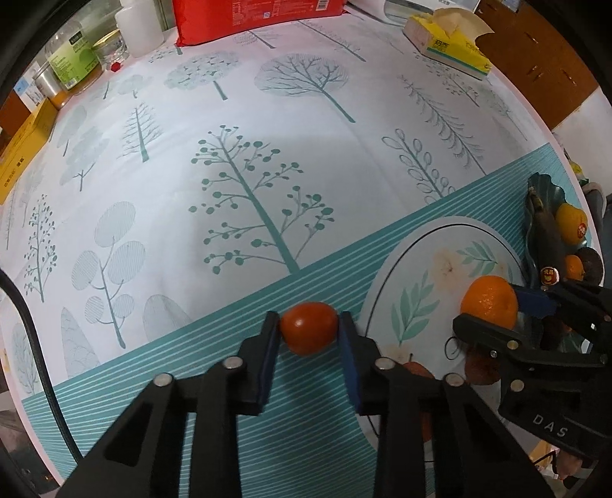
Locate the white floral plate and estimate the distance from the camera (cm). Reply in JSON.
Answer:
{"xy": [413, 302], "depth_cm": 13.5}

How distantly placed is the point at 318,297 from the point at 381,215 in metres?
0.067

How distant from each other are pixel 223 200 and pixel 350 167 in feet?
0.289

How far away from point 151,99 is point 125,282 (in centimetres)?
18.4

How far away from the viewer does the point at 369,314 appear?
131 mm

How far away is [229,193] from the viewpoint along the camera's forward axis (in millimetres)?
140

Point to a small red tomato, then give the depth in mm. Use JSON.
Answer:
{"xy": [309, 333], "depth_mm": 105}

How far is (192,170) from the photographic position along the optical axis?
0.142 metres

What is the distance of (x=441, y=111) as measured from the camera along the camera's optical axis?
0.182 meters

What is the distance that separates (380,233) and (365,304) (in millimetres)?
46

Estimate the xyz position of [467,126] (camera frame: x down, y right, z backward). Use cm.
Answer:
(-14.7, 18.0, -18.3)

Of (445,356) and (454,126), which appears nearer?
(445,356)

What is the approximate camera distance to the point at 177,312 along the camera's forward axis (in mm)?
122

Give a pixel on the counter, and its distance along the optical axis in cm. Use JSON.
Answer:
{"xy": [229, 191], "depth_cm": 14.1}

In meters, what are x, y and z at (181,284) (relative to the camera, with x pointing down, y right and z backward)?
(0.014, -0.073, -0.126)

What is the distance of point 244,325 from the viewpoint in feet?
0.407

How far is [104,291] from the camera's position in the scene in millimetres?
118

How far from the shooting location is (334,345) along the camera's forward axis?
126 mm
